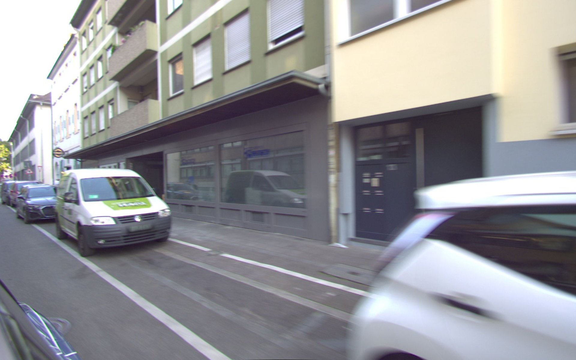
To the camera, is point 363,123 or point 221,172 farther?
point 221,172

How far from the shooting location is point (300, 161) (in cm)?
672

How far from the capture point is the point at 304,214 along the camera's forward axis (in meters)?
6.60

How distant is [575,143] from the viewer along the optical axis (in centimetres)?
353

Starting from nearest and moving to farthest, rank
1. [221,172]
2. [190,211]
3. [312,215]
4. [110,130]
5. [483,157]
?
[483,157] < [312,215] < [221,172] < [190,211] < [110,130]

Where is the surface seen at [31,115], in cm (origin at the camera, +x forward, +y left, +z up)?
(4292, 3622, 890)

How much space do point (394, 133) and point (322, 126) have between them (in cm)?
172

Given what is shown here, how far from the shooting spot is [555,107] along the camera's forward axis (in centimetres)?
365

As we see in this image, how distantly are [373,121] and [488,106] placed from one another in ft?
5.72

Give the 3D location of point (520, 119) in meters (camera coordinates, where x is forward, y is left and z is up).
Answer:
(3.89, -3.08, 0.75)

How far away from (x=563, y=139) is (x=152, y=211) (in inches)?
268

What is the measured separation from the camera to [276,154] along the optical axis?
732 centimetres

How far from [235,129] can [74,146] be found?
2061 cm

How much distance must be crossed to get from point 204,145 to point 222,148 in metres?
0.79

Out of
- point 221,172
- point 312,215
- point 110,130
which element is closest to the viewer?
point 312,215

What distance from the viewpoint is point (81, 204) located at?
6.15m

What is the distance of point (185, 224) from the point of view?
9487 millimetres

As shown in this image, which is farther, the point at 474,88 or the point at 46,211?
the point at 46,211

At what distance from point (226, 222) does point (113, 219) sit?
336cm

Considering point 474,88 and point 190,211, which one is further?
point 190,211

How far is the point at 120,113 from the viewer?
1551 centimetres

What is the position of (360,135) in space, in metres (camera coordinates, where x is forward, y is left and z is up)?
(5.88, -1.51, 0.84)

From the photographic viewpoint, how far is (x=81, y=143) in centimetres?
2141
